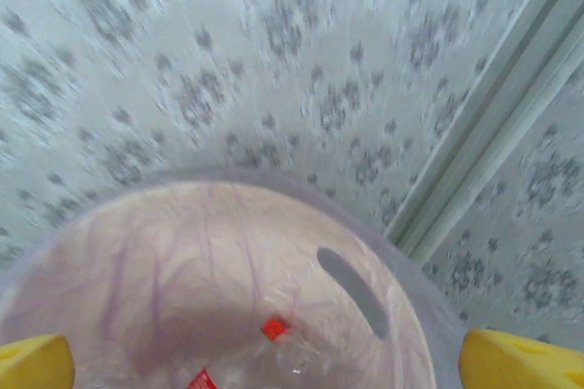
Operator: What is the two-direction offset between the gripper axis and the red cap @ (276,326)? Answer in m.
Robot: right by 0.013 m; down by 0.215 m
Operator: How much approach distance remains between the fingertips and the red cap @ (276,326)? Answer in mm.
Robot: 242 mm
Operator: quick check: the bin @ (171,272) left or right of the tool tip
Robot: left
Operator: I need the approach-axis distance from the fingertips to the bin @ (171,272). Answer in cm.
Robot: 24.5 cm
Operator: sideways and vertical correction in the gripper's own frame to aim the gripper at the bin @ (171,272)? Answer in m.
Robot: left by 0.088 m; down by 0.150 m
